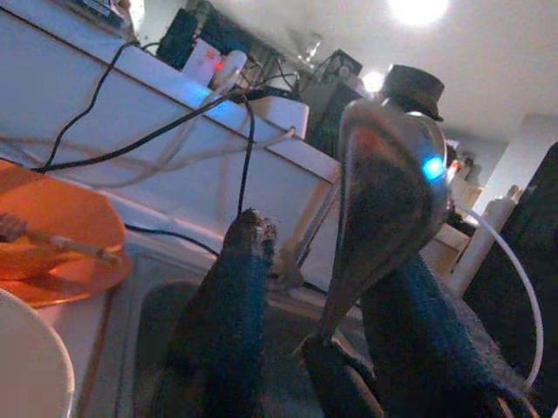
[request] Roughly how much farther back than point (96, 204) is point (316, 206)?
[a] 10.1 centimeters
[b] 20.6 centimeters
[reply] b
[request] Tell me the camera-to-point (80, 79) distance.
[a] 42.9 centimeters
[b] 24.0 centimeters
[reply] a
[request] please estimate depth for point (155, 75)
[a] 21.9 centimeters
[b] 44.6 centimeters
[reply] b
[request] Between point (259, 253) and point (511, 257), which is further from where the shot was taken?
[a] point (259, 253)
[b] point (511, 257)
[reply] b
